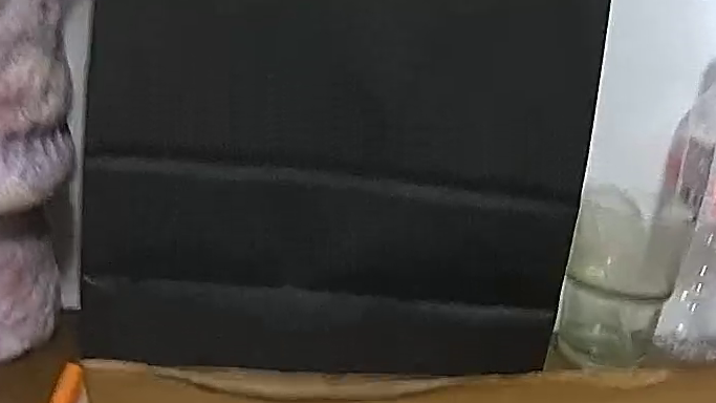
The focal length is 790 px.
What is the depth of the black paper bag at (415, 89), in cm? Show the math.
True span ~ 25.2 cm
Edges: (89, 57), (595, 107)
Span in pixels = sqrt((595 - 89)**2 + (107 - 57)**2) = 508 px
Depth = focal length * true span / span in pixels = 790 * 25.2 / 508 = 39.2 cm
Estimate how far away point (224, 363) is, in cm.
41.6
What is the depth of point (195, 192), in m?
0.387
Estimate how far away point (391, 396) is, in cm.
32.1
